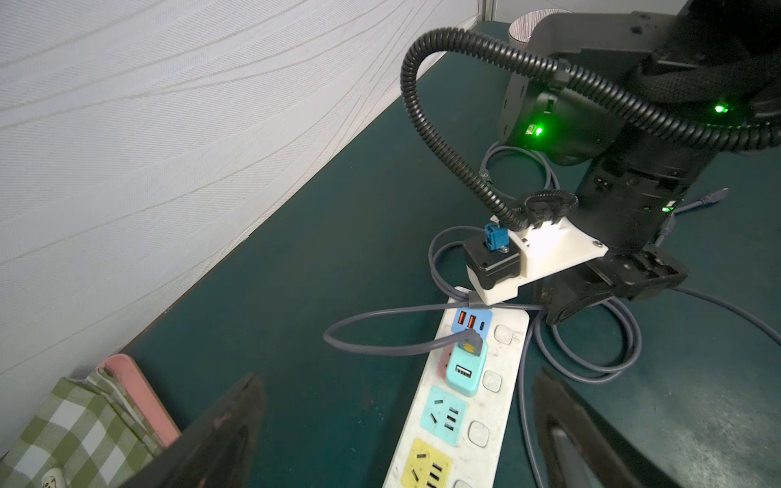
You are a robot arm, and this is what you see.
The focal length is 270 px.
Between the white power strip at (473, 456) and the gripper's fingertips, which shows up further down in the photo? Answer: In the photo, the white power strip at (473, 456) appears further down.
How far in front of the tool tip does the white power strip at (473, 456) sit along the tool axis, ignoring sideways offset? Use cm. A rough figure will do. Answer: 6 cm forward.
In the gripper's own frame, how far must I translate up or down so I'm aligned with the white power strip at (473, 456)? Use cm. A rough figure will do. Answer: It's 16 cm down in the gripper's frame.
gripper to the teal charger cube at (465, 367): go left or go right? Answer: I'd say right.
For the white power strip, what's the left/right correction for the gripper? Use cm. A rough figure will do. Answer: 7 cm to the right.
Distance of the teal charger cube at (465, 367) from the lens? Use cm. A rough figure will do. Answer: 24 cm from the camera.
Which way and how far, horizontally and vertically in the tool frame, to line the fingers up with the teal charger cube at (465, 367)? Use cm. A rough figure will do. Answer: Move the gripper 7 cm to the right and 12 cm down.
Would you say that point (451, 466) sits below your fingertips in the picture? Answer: Yes.
